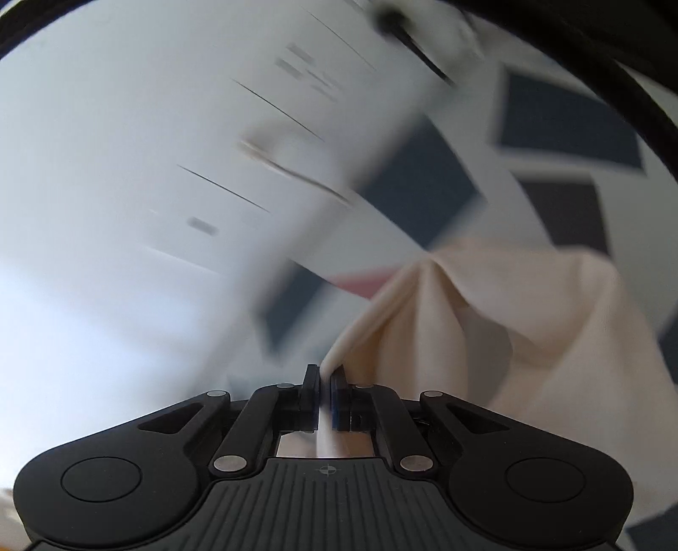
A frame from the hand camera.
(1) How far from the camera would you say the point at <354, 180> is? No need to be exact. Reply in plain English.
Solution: The estimated depth of the point at <354, 180> from the camera is 12 in.
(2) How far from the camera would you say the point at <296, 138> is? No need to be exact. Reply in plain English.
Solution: The estimated depth of the point at <296, 138> from the camera is 10 in.
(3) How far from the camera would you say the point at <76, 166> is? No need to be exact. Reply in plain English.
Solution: The estimated depth of the point at <76, 166> from the camera is 8 in.
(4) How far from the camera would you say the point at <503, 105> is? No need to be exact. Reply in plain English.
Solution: The estimated depth of the point at <503, 105> from the camera is 8 in.
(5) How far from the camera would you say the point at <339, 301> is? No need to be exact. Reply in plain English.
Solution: The estimated depth of the point at <339, 301> from the camera is 12 in.
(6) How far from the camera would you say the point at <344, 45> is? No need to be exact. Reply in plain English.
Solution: The estimated depth of the point at <344, 45> from the camera is 8 in.
